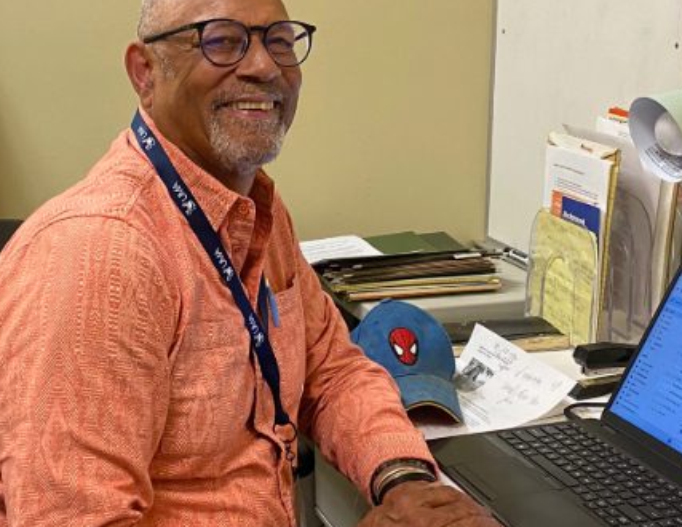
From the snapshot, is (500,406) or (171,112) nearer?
(171,112)

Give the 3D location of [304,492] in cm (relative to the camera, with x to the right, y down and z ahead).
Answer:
(-6, 39, 199)

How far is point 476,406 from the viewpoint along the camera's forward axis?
168 centimetres

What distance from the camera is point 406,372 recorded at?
1718mm

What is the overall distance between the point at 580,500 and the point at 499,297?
0.91 meters

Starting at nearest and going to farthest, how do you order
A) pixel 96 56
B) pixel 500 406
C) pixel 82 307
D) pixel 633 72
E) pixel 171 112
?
pixel 82 307 < pixel 171 112 < pixel 500 406 < pixel 633 72 < pixel 96 56

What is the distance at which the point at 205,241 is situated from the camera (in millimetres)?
1316

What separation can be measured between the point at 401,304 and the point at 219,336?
23.2 inches

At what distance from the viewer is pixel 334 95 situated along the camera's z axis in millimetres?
2679

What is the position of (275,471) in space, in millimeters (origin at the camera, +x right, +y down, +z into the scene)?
(-78, 248, 1384)

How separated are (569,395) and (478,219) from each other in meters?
1.19

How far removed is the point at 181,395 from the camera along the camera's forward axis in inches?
50.1

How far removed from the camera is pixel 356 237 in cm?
266

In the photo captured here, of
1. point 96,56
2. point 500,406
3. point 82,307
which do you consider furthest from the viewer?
point 96,56

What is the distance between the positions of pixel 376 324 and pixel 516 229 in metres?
0.91

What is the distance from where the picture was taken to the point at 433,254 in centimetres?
239

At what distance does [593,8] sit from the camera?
224 centimetres

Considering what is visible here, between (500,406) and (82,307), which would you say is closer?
(82,307)

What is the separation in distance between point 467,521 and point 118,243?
494 mm

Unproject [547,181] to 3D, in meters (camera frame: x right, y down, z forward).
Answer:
(0.36, -0.14, 2.04)

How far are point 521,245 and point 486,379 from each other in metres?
0.91

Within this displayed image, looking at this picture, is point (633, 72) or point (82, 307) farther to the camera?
point (633, 72)

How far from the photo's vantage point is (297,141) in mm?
2684
